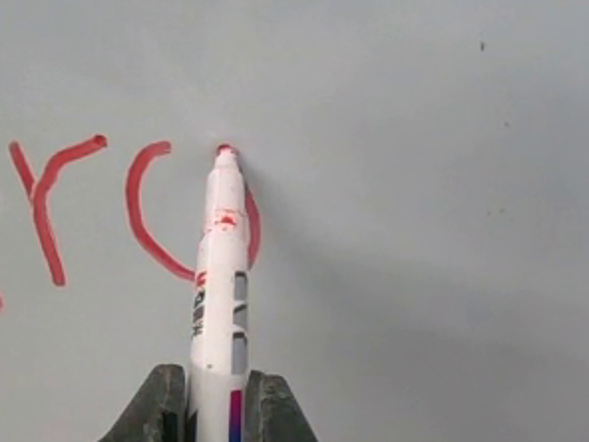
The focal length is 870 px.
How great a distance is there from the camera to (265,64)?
0.184 metres

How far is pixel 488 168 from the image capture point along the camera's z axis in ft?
0.689

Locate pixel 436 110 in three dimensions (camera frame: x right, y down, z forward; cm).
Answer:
(3.2, -2.4, 19.8)

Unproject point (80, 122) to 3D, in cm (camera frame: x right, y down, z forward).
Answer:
(-4.6, -2.1, 18.4)

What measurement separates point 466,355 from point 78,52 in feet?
0.446

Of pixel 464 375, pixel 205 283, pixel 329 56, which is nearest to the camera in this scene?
pixel 205 283

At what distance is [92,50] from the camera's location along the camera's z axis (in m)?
0.176

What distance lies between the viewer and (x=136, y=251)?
0.206m

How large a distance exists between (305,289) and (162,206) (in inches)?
1.76

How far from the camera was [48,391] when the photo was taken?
225mm

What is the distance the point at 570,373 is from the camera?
0.257 m

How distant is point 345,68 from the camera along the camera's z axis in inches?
7.43

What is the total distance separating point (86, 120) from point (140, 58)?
0.060 ft

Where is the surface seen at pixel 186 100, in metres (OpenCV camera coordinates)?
(-0.023, -0.025, 0.186)

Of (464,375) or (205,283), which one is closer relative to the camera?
(205,283)

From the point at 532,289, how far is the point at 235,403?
0.126 metres

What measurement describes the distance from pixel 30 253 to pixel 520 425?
158mm

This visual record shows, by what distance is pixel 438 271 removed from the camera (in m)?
0.225

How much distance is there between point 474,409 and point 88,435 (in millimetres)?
114

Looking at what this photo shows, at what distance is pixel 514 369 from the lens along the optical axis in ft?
0.823

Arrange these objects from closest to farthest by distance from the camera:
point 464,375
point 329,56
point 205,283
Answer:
point 205,283 < point 329,56 < point 464,375
